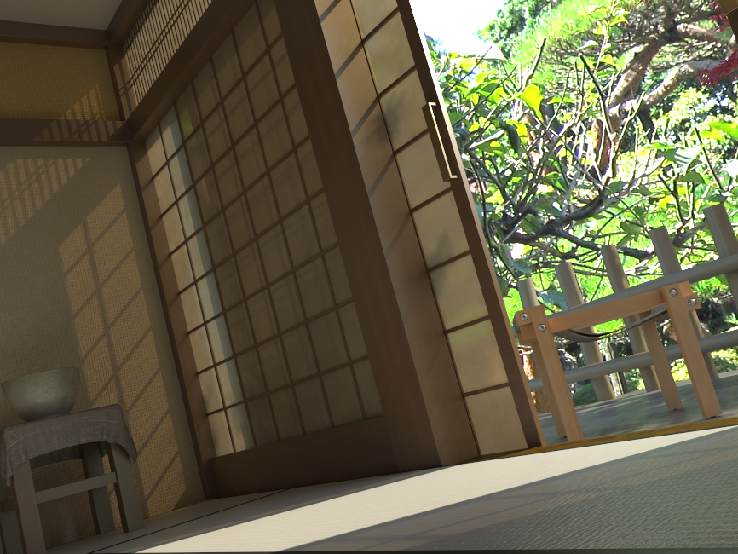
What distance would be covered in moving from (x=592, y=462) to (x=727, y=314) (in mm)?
6686

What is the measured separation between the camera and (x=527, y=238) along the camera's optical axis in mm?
8725

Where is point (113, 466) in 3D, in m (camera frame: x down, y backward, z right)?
(0.89, -3.50, -1.20)

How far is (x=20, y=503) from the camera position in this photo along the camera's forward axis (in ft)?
10.5

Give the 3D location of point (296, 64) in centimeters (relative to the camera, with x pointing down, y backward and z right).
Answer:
(-89, -318, -30)

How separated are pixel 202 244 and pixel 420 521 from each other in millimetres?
2893

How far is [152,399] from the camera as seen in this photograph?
14.3 feet

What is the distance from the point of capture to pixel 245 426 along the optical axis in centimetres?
407

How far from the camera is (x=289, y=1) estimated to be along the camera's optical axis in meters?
3.18

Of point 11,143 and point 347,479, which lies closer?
point 347,479

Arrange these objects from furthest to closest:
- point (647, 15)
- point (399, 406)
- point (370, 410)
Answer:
point (647, 15)
point (370, 410)
point (399, 406)

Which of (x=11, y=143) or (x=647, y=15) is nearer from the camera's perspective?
(x=11, y=143)

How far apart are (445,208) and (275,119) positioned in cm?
108

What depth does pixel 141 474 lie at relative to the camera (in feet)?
13.7

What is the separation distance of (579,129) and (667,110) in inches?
36.6

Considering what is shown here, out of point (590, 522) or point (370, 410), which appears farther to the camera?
point (370, 410)

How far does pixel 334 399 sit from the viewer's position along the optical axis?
338 cm

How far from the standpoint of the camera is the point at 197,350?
4442 mm

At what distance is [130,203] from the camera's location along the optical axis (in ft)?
15.2

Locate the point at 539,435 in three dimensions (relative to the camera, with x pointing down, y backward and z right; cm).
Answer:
(55, -262, 59)

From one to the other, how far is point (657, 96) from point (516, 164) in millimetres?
1631

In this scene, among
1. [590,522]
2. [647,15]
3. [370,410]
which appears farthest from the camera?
[647,15]

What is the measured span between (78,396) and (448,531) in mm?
3190
